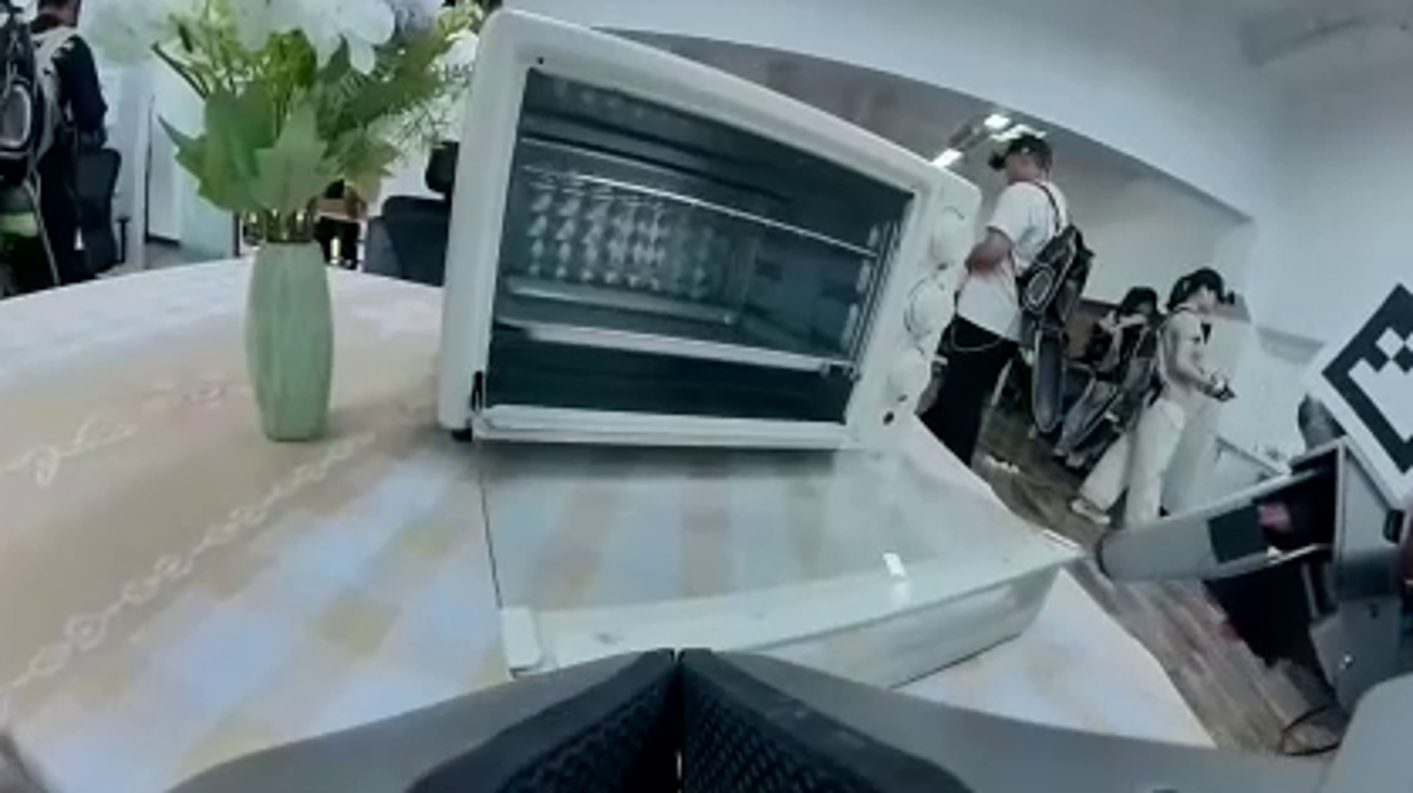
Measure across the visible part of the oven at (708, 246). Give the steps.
True size ≈ 26.7 cm
Endpoints: (678, 444), (736, 74)
Size in pixels = sqrt((736 - 678)^2 + (444 - 74)^2) = 375 px
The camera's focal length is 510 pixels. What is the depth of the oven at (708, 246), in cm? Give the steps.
Depth = focal length * true size / size in pixels = 510 * 26.7 / 375 = 36.3 cm
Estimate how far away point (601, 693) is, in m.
0.088
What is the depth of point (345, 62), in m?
0.201
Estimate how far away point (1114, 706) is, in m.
0.211
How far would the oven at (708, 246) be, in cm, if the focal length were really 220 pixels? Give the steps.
Depth = focal length * true size / size in pixels = 220 * 26.7 / 375 = 15.7 cm
